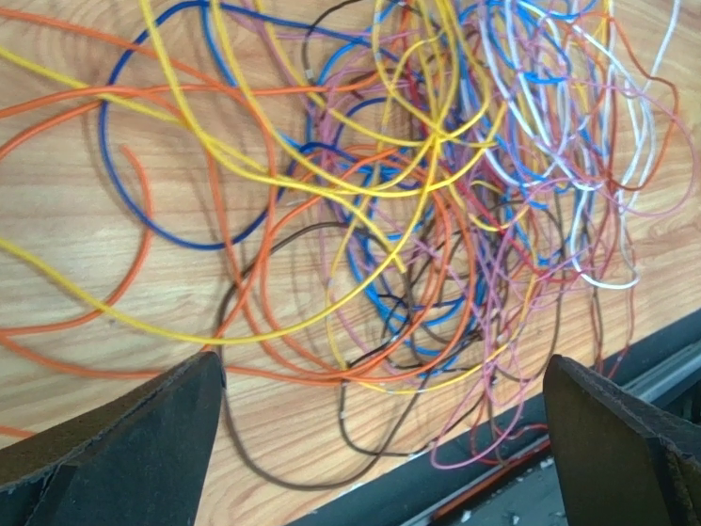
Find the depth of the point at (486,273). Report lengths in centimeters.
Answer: 30 cm.
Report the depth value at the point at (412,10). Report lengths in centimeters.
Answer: 27 cm.
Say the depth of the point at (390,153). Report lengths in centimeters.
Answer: 26 cm.
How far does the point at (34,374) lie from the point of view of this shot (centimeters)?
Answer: 17 cm.
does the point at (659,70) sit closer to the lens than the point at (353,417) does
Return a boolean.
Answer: False
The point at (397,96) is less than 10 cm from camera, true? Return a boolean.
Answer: False
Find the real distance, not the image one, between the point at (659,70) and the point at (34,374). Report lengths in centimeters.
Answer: 48 cm.
